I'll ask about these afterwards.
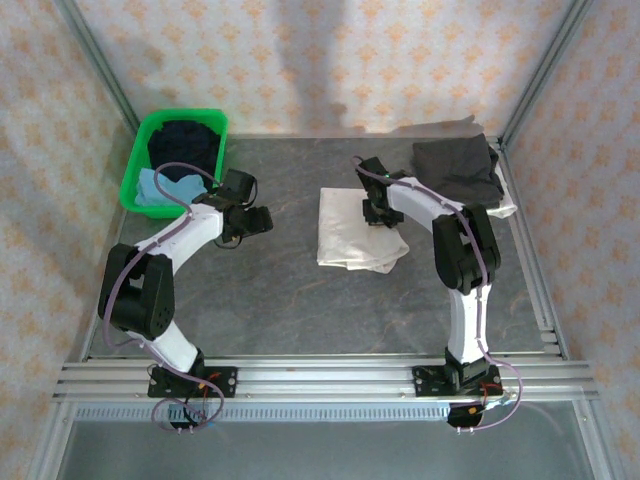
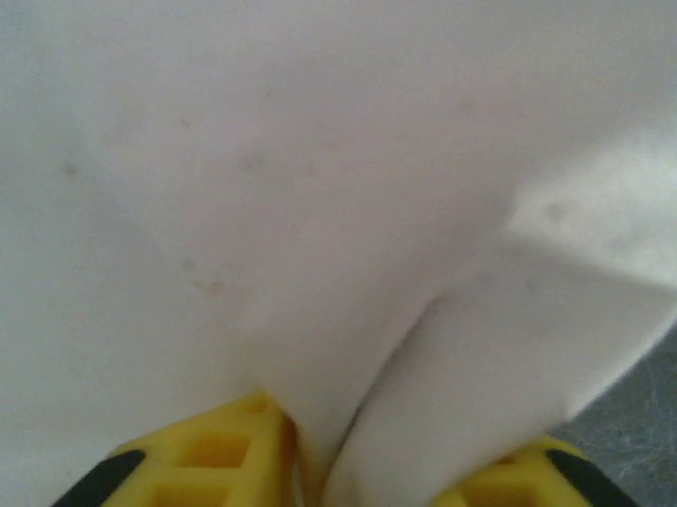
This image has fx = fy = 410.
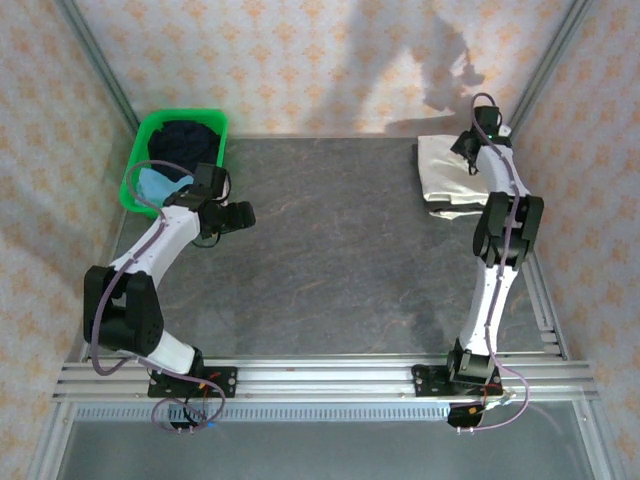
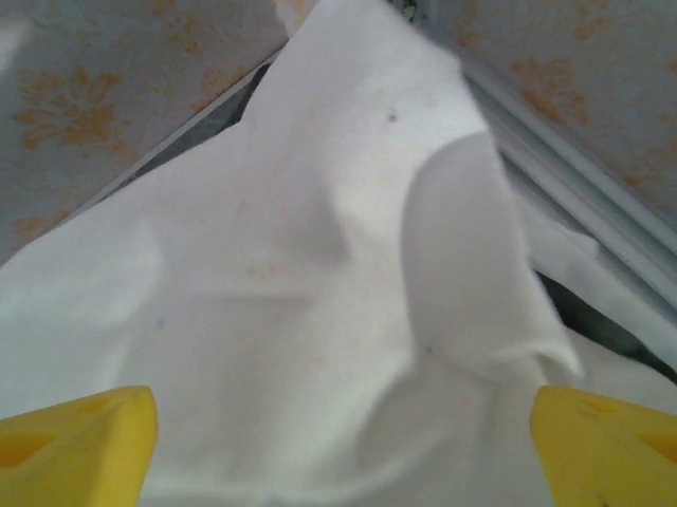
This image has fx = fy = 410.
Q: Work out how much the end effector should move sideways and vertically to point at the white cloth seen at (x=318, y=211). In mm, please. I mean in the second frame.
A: 7 mm to the left, 31 mm up.
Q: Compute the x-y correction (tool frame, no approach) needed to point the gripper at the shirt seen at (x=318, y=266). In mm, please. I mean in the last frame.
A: 8 mm to the left, 11 mm up.
